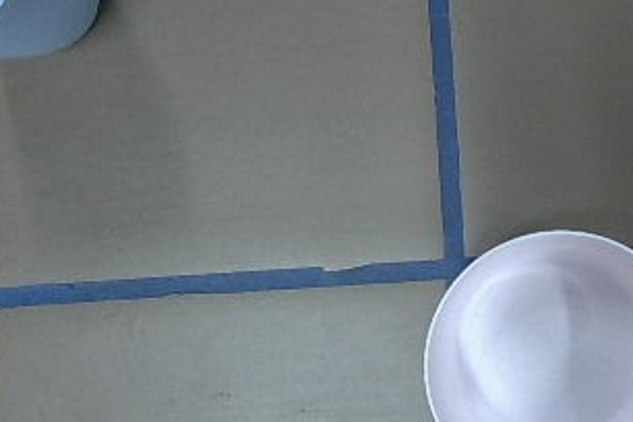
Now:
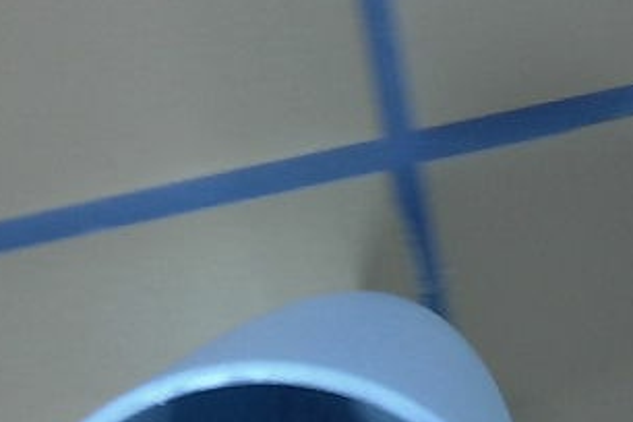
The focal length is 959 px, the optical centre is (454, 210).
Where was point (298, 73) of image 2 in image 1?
out of view
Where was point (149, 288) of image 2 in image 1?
out of view
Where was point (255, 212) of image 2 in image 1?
out of view
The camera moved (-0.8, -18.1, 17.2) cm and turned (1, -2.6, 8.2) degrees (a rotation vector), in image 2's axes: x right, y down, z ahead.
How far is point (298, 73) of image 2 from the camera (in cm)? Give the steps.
Match in image 1: out of view, so can't triangulate
Depth by eye ~ 28.9 cm
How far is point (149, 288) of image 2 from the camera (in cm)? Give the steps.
Match in image 1: out of view, so can't triangulate
Depth by eye ~ 29.5 cm
